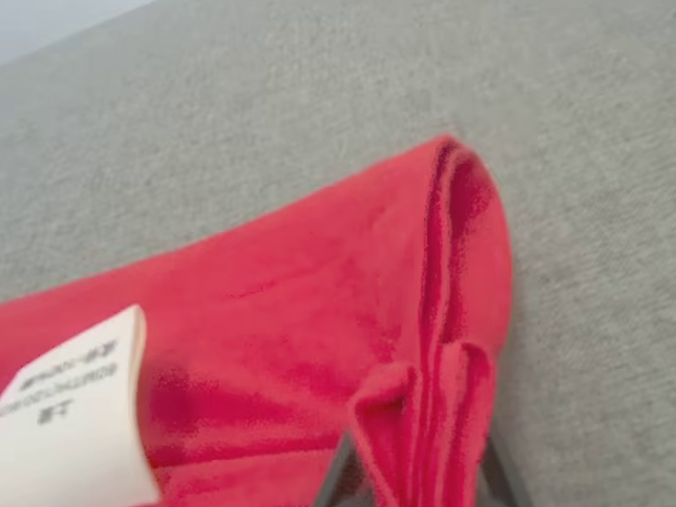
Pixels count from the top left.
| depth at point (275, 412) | 10.9 centimetres |
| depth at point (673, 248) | 11.7 centimetres |
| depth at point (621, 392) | 10.1 centimetres |
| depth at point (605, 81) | 15.7 centimetres |
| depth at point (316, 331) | 11.6 centimetres |
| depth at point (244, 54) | 23.0 centimetres |
